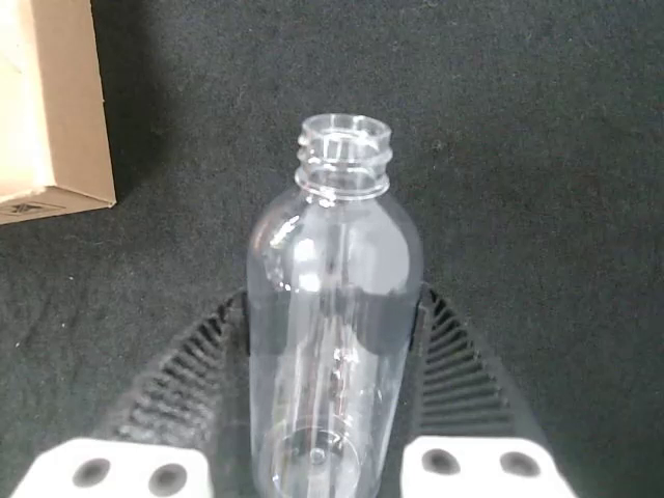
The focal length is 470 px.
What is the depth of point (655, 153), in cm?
21.4
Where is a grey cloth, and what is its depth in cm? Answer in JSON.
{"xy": [522, 106], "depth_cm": 21.8}
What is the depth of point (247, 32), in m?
0.224
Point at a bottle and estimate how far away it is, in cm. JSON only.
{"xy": [335, 258], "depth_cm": 11.3}
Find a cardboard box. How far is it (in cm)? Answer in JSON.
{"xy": [54, 142], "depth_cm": 17.8}
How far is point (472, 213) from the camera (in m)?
0.217
